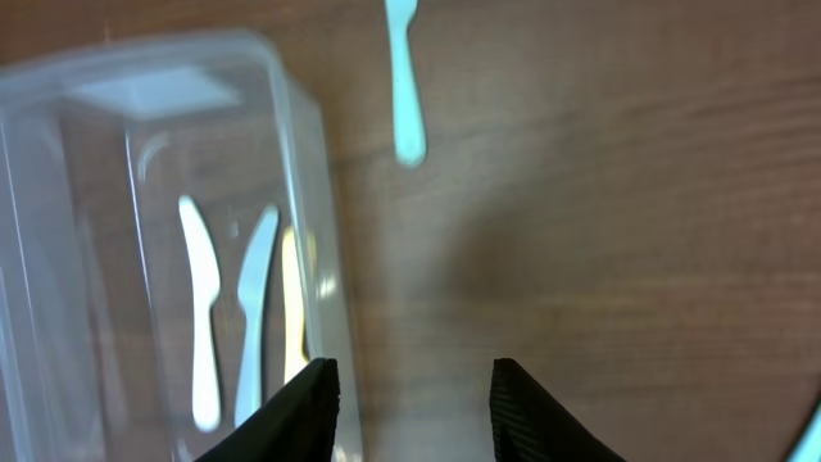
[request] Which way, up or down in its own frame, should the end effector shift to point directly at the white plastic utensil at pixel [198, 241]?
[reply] down
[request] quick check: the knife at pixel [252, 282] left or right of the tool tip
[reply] left
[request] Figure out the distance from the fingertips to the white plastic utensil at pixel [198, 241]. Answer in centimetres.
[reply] 27 centimetres
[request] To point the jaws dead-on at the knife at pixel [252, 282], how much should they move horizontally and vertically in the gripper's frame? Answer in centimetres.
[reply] left: 11 centimetres / down: 9 centimetres
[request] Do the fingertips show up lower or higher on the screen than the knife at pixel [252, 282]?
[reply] lower
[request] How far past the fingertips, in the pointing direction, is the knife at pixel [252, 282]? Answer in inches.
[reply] 7 inches
